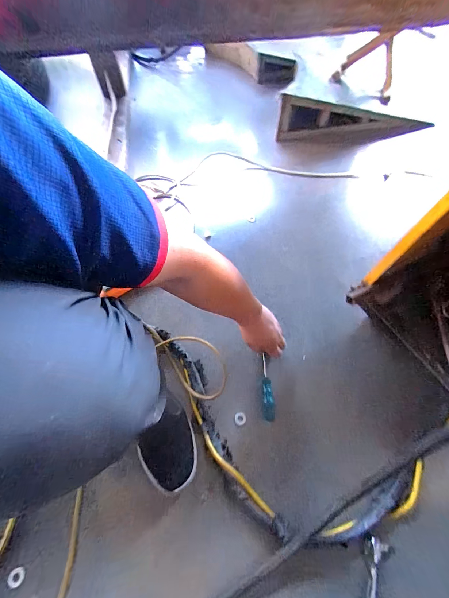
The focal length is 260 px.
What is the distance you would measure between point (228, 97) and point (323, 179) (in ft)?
2.009

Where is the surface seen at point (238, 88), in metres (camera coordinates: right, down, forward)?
(0.064, -0.938, 1.139)

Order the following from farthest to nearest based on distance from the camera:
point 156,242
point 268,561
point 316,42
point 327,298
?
point 316,42 → point 327,298 → point 268,561 → point 156,242

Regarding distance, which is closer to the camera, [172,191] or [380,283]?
[380,283]

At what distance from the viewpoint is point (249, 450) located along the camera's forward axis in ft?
1.688

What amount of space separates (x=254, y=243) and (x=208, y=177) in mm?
346

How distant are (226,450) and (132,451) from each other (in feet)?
0.601

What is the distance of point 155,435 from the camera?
50.6 centimetres

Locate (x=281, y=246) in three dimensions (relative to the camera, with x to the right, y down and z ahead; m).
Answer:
(0.172, -0.158, 0.774)

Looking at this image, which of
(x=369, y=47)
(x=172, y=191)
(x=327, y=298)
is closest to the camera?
(x=327, y=298)

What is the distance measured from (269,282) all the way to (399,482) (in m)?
0.502

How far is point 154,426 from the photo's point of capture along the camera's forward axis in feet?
1.672

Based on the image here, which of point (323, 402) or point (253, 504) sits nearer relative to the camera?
point (253, 504)

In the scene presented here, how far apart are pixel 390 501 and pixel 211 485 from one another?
32.5 cm

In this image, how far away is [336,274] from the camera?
2.327 feet

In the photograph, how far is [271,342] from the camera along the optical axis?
0.545 m

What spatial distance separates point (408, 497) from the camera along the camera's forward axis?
468 millimetres

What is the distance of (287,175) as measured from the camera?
93.6 centimetres

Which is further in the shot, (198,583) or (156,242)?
(198,583)

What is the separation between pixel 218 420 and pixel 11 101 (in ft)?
1.842

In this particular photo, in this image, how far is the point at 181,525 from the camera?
1.522 feet

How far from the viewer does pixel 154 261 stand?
0.778 feet

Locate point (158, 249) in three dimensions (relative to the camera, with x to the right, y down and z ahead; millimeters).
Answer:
(-62, -46, 239)
